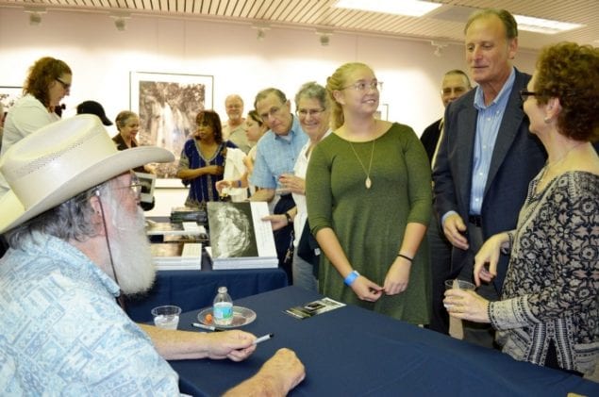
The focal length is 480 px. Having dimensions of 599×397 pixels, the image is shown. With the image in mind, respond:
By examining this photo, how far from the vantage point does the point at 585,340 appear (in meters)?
1.41

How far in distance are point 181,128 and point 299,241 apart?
15.7ft

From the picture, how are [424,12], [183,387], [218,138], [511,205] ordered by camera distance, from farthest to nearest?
[424,12], [218,138], [511,205], [183,387]

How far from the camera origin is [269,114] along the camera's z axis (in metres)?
3.15

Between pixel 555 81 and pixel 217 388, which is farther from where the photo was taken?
pixel 555 81

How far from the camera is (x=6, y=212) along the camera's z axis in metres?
1.20

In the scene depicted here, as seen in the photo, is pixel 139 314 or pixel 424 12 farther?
pixel 424 12

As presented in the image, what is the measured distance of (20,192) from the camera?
3.54 feet

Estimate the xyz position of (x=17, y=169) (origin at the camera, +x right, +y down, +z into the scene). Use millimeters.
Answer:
(-638, -66, 1081)

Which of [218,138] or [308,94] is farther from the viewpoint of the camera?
[218,138]

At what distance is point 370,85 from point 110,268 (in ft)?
4.97

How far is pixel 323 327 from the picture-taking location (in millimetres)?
1573

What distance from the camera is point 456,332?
341cm

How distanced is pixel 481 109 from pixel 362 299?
106cm

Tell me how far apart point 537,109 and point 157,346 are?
4.61 feet

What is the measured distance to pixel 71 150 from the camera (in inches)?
43.5

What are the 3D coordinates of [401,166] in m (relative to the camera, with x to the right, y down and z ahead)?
(0.47, -0.15, 2.22)

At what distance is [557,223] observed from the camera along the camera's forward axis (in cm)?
137

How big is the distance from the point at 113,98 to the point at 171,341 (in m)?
6.04

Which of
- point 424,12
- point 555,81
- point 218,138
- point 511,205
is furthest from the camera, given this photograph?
point 424,12

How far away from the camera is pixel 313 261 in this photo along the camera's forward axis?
2576mm

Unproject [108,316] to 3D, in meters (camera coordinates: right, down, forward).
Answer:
(-0.37, 0.23, 0.92)

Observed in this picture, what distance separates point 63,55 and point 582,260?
6.86 m
